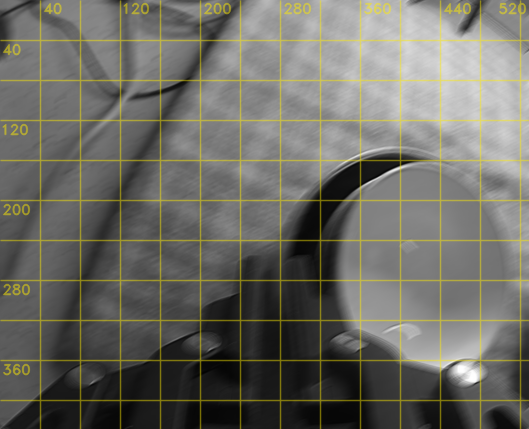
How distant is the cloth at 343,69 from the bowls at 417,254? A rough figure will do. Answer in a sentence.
The Euclidean distance from the bowls at 417,254 to the cloth at 343,69 measures 8 inches.
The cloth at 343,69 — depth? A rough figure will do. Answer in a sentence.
The cloth at 343,69 sits 12 inches from the camera.
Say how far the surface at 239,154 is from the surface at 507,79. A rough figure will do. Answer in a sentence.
distance from the surface at 239,154 to the surface at 507,79 is roughly 14 inches
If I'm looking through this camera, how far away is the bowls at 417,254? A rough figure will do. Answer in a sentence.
In this image, the depth of the bowls at 417,254 is roughly 6 inches.
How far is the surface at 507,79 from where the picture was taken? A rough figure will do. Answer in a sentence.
The range from the camera to the surface at 507,79 is 15 inches.
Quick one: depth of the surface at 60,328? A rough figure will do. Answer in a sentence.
Relative to the camera, the surface at 60,328 sits at a depth of 9 inches.
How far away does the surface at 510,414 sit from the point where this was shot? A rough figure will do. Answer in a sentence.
From the lens, the surface at 510,414 is about 2 inches away.
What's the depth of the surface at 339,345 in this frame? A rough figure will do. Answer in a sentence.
From the look of it, the surface at 339,345 is 3 inches from the camera.
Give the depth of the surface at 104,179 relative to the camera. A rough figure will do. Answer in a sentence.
Seen from the camera, the surface at 104,179 lies at a depth of 10 inches.
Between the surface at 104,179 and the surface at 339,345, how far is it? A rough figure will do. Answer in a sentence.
The direct distance between the surface at 339,345 and the surface at 104,179 works out to 9 inches.
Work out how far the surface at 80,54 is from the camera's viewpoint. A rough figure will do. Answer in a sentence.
From the lens, the surface at 80,54 is about 11 inches away.
